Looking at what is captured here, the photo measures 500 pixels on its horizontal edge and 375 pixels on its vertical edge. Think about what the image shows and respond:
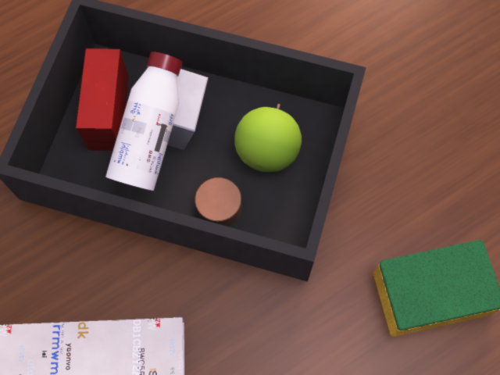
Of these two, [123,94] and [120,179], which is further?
[123,94]

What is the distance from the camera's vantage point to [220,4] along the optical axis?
78.4cm

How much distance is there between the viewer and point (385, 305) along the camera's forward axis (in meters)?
0.65

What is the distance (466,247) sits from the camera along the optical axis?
641 millimetres

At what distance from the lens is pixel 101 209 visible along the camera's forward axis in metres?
0.65

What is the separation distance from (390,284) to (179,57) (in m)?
0.32

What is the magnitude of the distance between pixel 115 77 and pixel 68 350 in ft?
0.86

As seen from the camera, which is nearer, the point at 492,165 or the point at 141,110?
the point at 141,110

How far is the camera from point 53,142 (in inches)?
28.40

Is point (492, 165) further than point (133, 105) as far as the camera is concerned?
Yes

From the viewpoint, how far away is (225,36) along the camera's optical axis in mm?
682

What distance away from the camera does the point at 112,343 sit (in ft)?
2.08

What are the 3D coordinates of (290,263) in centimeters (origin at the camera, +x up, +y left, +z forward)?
(-6.9, -3.6, 62.9)

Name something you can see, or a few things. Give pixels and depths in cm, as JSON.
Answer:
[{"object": "sponge", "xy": [437, 287], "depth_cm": 62.7}, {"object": "cylinder", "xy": [219, 201], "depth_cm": 67.2}]

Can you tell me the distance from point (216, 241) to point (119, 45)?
10.19 inches

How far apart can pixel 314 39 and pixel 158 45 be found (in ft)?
0.56

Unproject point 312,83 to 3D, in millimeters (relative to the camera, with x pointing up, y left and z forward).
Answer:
(106, -64, 706)

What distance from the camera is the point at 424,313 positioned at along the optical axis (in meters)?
0.62
